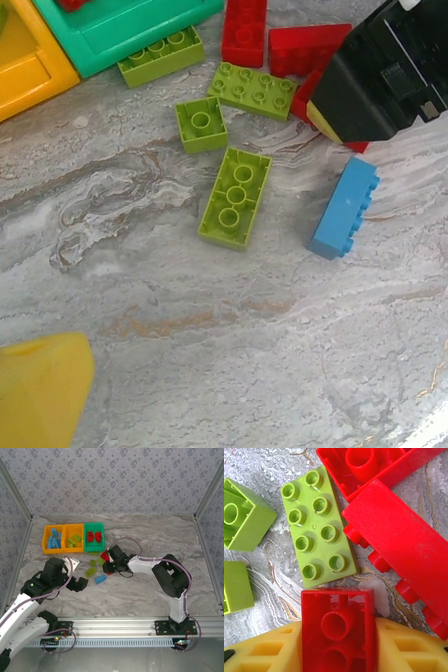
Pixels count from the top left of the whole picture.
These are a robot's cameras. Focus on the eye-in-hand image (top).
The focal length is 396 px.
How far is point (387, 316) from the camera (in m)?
0.261
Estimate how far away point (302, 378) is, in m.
0.246
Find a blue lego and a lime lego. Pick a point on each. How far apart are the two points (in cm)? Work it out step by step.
Blue lego: at (346, 208), depth ≈ 25.1 cm
Lime lego: at (238, 197), depth ≈ 26.8 cm
Gap across the image ≈ 7.1 cm
Depth gap = 26.8 − 25.1 = 1.7 cm
Straight-line distance = √(gap across the image² + depth gap²) = √(7.1² + 1.7²) = 7.3 cm
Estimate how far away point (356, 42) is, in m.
0.211
